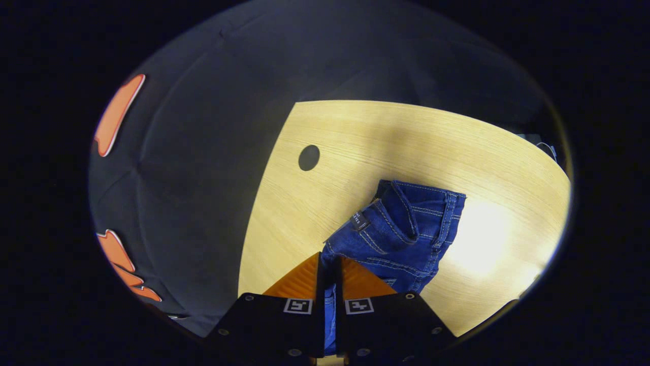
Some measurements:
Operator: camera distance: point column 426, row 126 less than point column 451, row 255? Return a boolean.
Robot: false
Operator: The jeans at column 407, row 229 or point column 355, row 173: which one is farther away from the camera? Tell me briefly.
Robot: Looks like point column 355, row 173.
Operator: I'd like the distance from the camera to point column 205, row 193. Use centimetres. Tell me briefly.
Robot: Around 26.7 centimeters.
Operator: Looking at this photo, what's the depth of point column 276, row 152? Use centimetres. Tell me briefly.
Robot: The camera is 38.0 centimeters from point column 276, row 152.
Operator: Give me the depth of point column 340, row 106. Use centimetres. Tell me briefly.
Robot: About 28.2 centimeters.
